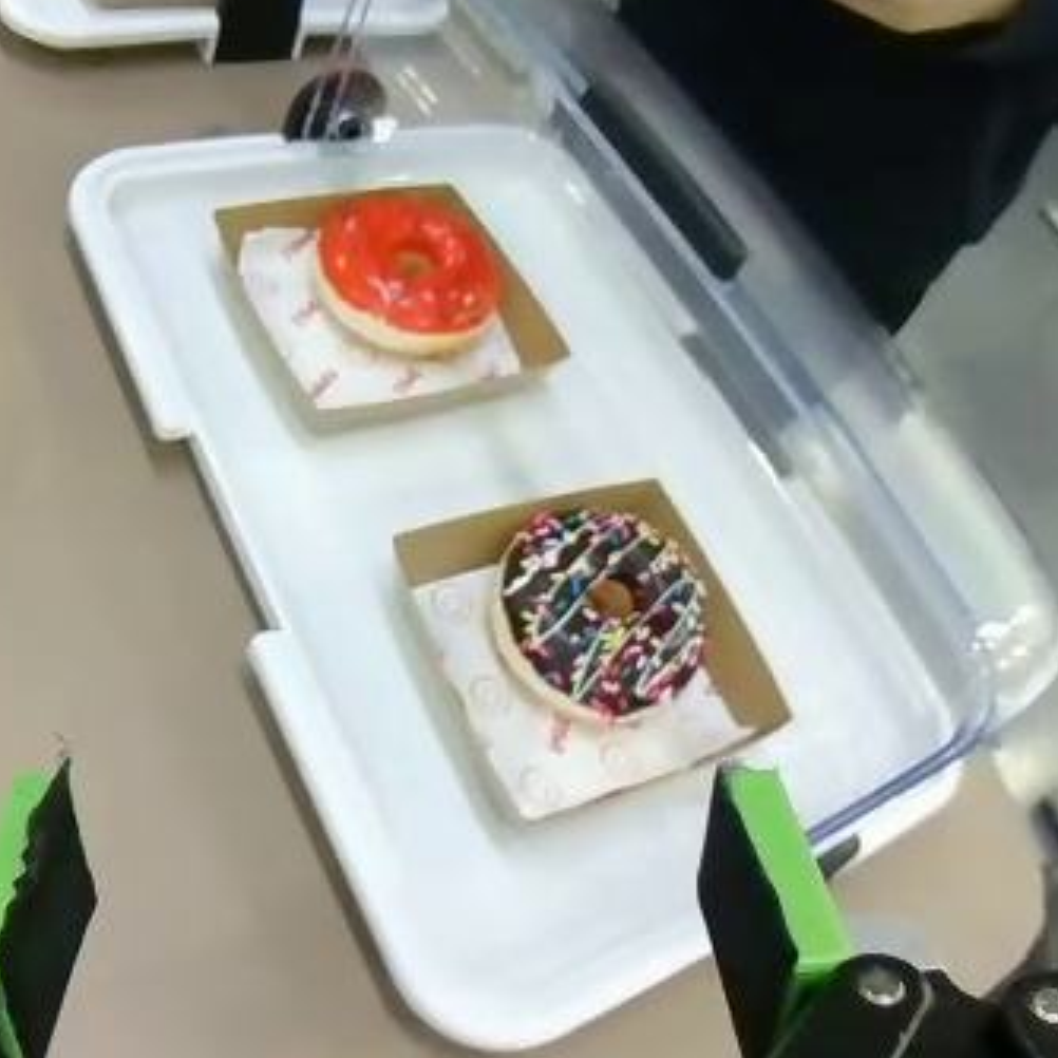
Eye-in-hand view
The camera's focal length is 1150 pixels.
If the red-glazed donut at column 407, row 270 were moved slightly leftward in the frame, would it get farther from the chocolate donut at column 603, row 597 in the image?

yes

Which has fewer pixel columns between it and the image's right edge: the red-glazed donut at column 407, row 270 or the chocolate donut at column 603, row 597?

the chocolate donut

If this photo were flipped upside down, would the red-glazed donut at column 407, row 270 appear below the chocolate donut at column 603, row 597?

yes

